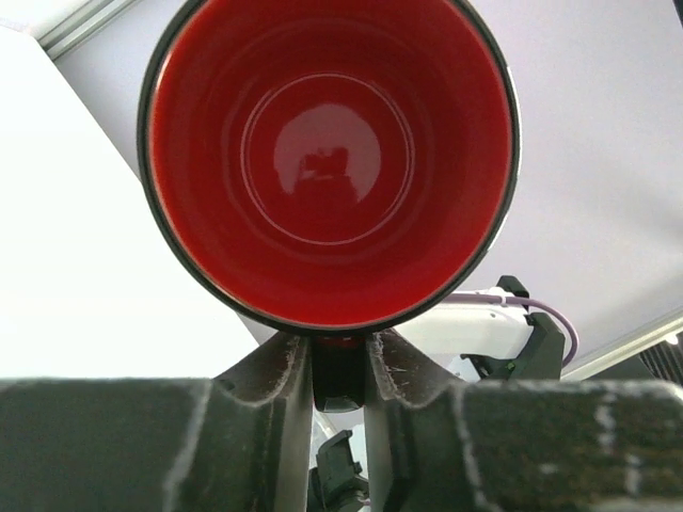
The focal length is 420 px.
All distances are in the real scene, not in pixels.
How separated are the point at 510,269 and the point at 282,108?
0.764 m

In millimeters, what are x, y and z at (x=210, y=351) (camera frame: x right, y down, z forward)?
(-204, 140, 631)

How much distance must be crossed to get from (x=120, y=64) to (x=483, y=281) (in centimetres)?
76.7

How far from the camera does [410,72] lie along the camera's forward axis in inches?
4.36

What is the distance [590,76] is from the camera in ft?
2.333

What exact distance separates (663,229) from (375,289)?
35.37 inches

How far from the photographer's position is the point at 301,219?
13.1cm

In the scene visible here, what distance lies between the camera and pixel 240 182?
0.402ft

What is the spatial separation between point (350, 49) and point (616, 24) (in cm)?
80.4

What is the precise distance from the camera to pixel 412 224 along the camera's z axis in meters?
0.123

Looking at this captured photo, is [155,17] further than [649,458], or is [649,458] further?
[155,17]

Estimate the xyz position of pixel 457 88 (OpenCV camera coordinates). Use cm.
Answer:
(2.7, -4.2, 10.1)

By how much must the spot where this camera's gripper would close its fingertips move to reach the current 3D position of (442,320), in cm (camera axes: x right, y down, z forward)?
(9.3, 4.0, 24.4)

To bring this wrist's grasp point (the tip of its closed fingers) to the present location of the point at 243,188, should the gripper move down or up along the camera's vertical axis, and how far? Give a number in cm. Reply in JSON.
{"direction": "up", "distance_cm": 3.9}

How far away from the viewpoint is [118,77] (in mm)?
720

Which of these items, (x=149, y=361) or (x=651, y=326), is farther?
(x=651, y=326)

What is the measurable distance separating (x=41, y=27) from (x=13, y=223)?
429mm

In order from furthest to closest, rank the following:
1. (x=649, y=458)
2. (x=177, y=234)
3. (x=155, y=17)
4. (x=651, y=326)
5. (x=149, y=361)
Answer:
(x=651, y=326), (x=155, y=17), (x=149, y=361), (x=177, y=234), (x=649, y=458)

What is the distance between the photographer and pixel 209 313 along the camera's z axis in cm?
68.8

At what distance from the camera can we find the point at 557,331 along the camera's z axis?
40.8cm

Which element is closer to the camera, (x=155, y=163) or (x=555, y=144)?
(x=155, y=163)

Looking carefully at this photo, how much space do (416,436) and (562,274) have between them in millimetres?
870

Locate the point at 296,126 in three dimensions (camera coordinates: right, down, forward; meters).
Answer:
(-0.015, -0.041, 0.129)

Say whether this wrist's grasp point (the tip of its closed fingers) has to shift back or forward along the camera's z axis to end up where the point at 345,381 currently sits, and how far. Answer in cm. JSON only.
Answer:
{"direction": "back", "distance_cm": 3.4}

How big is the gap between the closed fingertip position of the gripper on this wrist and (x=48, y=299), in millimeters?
399

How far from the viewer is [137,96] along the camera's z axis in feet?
2.388

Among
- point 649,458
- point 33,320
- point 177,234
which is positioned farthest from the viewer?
point 33,320
